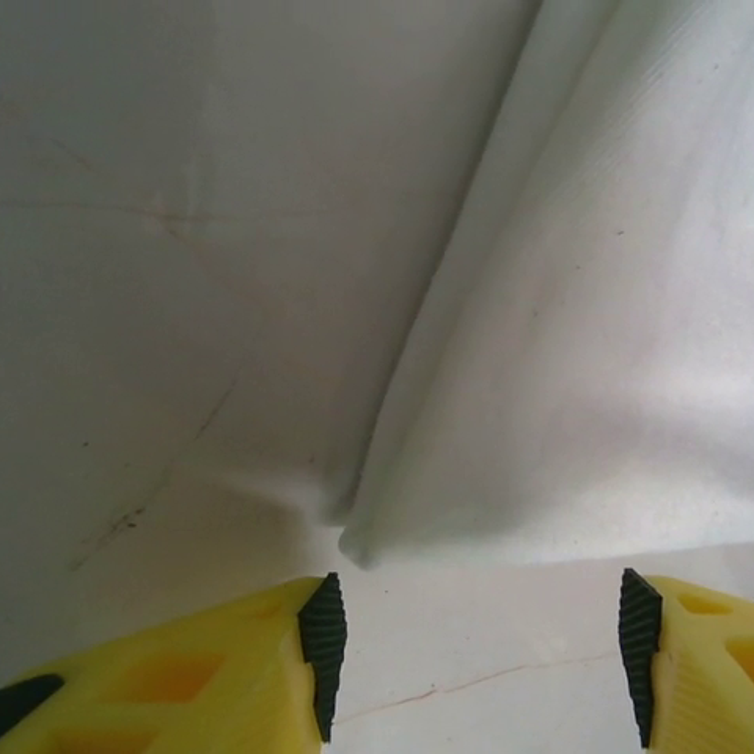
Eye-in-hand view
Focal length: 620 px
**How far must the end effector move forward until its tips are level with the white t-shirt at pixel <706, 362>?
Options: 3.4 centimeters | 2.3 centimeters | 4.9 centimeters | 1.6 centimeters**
4.9 centimeters

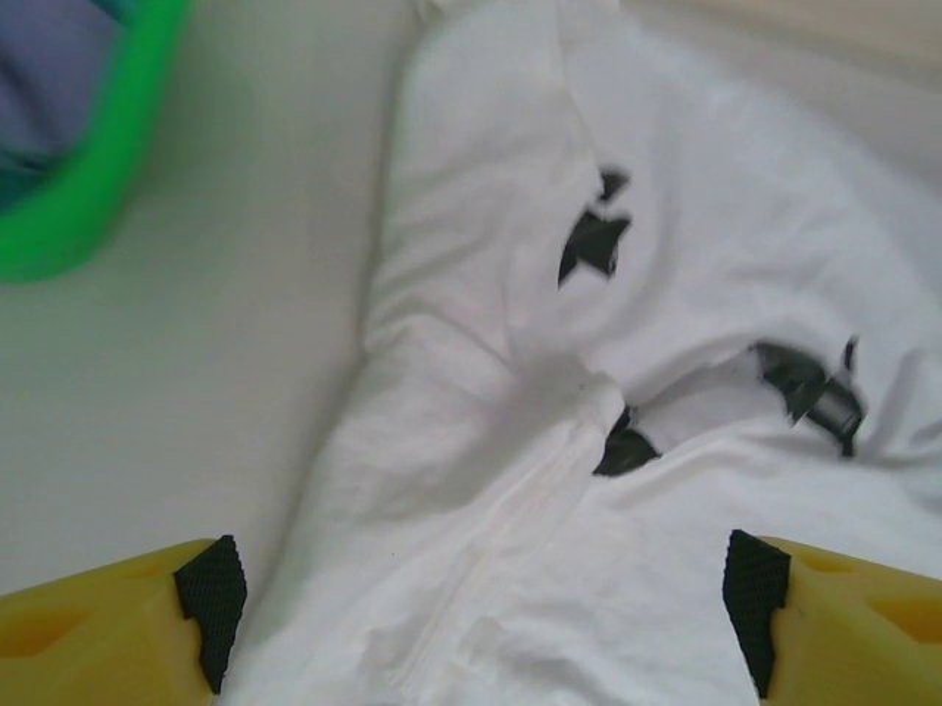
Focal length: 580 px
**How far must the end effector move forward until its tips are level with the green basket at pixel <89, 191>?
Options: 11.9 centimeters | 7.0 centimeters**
11.9 centimeters

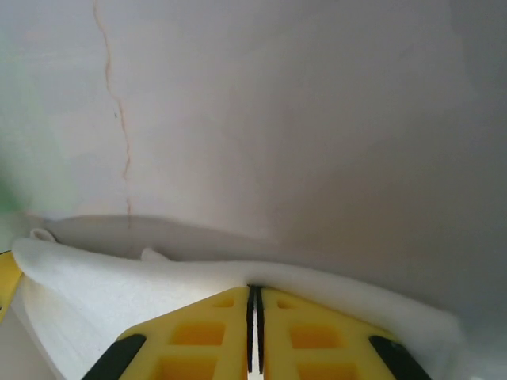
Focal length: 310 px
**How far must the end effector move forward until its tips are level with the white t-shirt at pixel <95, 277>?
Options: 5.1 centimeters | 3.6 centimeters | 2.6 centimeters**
5.1 centimeters

